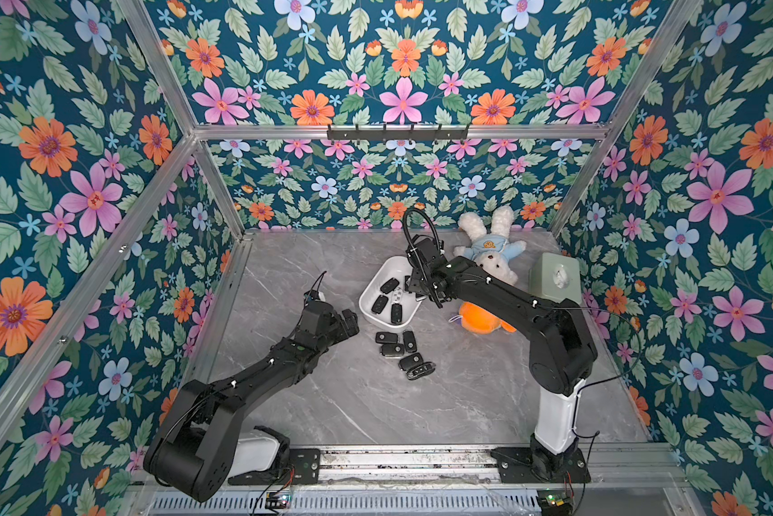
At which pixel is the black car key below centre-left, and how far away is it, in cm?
(388, 348), 92.4 cm
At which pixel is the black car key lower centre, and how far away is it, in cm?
(415, 360), 90.4 cm
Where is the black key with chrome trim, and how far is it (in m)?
(424, 369), 0.883 m
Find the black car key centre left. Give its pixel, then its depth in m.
(383, 337), 0.940 m
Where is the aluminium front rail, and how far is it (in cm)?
(346, 466), 76.6 cm
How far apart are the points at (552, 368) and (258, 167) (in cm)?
96.8
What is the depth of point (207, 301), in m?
1.073
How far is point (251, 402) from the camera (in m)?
0.498
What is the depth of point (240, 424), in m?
0.451
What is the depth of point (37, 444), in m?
0.546
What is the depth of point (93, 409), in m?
0.656
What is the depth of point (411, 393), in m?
0.860
